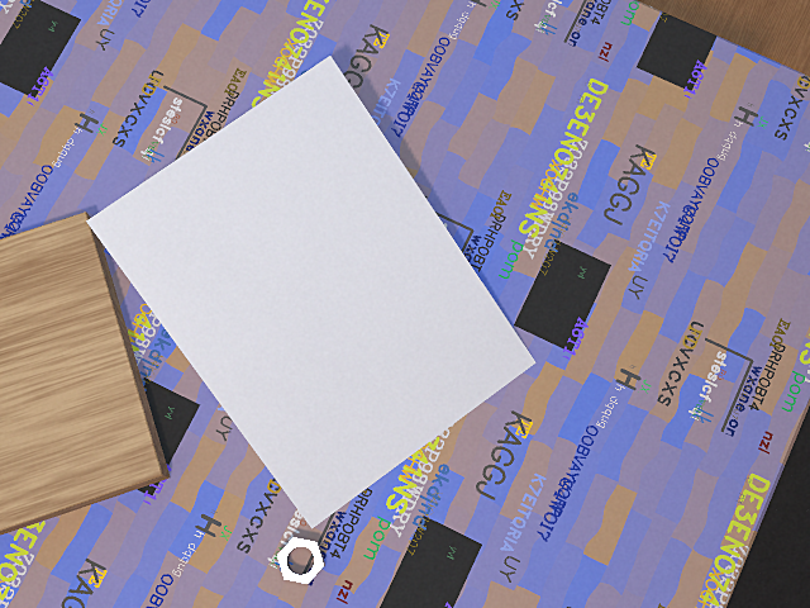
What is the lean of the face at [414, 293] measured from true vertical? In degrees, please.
70
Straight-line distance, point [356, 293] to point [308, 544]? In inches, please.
5
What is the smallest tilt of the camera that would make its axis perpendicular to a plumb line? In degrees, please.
78
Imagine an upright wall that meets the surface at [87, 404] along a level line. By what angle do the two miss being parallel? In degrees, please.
90
